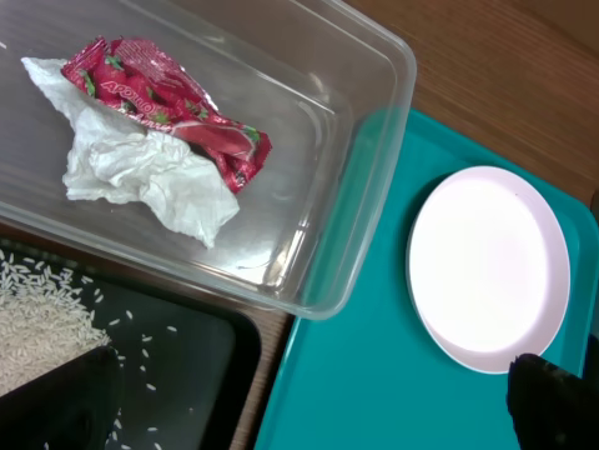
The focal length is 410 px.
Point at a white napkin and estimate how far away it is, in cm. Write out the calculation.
Location: (134, 164)
Opposite edges: (86, 199), (137, 124)
Span in pixels = √((137 − 86)² + (199 − 124)²) = 91 px
True span ≈ 5.8 cm
Distance = focal length × true span / span in pixels = 410 × 5.8 / 91 = 26.1 cm
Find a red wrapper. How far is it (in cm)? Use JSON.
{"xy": [120, 70], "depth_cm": 25.1}
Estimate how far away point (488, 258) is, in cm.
39.1
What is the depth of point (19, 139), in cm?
26.8
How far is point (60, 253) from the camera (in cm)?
26.7
